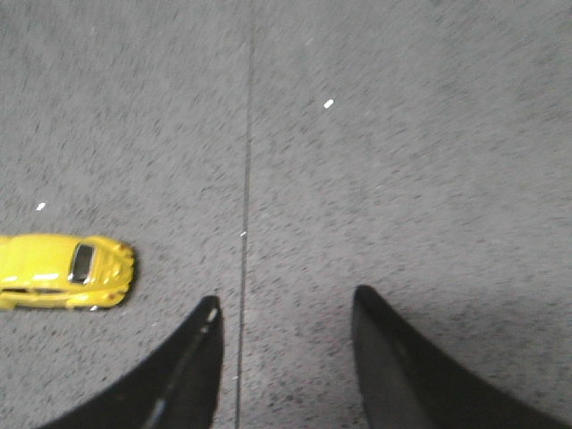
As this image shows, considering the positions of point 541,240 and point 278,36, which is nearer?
point 541,240

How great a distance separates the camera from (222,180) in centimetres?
32.4

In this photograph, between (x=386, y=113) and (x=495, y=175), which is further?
(x=386, y=113)

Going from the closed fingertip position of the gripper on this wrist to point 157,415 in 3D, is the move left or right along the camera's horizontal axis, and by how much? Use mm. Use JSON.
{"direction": "left", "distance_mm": 21}

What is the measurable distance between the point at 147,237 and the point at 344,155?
0.153m

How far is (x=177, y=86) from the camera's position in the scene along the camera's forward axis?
14.62 inches

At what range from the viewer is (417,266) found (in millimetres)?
281

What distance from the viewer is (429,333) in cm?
26.2

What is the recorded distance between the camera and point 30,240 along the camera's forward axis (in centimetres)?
27.5

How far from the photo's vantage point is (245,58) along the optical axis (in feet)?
1.247

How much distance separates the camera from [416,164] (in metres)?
0.316

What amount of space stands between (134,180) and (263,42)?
166 millimetres

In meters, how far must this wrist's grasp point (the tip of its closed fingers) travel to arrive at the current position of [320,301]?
0.164

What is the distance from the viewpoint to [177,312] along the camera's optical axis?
28.1 cm

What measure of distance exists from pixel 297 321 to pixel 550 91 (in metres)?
0.257

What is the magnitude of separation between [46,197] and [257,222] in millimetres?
161

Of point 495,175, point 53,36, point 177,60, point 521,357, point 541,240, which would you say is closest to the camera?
point 521,357

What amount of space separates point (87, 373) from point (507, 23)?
1.352 feet

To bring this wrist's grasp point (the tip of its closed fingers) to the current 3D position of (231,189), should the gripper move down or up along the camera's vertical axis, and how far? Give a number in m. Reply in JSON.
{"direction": "up", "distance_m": 0.042}

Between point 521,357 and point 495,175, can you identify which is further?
point 495,175

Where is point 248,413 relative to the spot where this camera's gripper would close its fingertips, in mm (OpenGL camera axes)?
(-22, -86, -134)

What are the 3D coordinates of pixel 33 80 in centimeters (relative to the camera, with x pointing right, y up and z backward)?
(-21.8, 10.7, -38.7)

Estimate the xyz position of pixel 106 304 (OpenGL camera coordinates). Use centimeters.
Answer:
(-11.0, -6.2, -27.6)

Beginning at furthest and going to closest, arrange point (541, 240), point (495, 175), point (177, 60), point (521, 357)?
point (177, 60) → point (495, 175) → point (541, 240) → point (521, 357)

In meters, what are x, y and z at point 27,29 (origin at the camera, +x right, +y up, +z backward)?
(-0.243, 0.165, -0.421)

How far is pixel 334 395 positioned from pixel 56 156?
0.884ft

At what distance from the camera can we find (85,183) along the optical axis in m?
0.333
